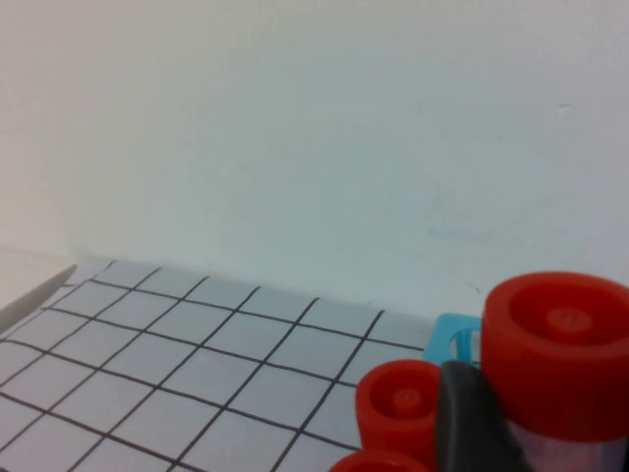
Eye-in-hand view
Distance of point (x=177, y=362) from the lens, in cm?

37.8 centimetres

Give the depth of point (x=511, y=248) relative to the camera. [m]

0.323 metres

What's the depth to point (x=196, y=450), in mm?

307 millimetres

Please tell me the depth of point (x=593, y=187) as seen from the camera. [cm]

28.5 centimetres

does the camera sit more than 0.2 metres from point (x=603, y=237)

yes

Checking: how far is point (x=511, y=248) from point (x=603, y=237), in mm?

45 millimetres

